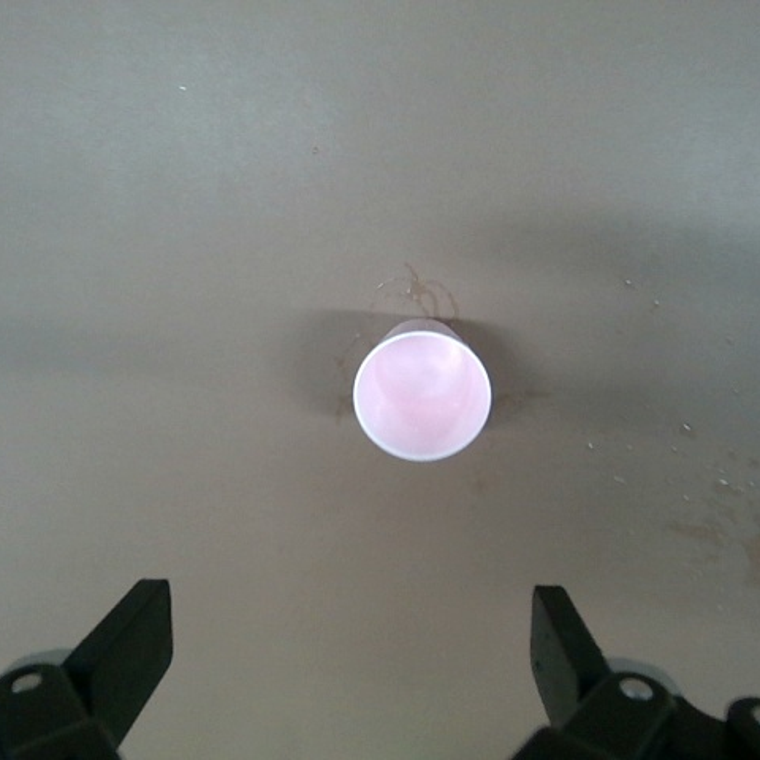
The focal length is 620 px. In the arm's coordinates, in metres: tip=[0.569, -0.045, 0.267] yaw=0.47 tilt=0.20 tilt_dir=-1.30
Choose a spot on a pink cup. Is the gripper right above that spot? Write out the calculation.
Pink cup: at (423, 391)
Spot straight below the gripper: (390, 366)
Gap right in the picture: about 0.022 m
Gap up in the picture: about -0.018 m
Picture right, in the arm's axes = (cos(yaw), sin(yaw)) = (cos(0.47), sin(0.47)) = (0.892, 0.453)
Picture up, in the arm's axes = (-sin(yaw), cos(yaw)) = (-0.453, 0.892)
Move = gap right * picture right + gap up * picture up = 0.022 * (0.892, 0.453) + (-0.018) * (-0.453, 0.892) = (0.028, -0.006) m
Goal = tip + move = (0.569, -0.045) + (0.028, -0.006) = (0.597, -0.051) m
Distance to move = sqrt(0.028^2 + (-0.006)^2) = 0.029 m
Lined up (within 0.02 m)? 0.029 >= 0.02, so no
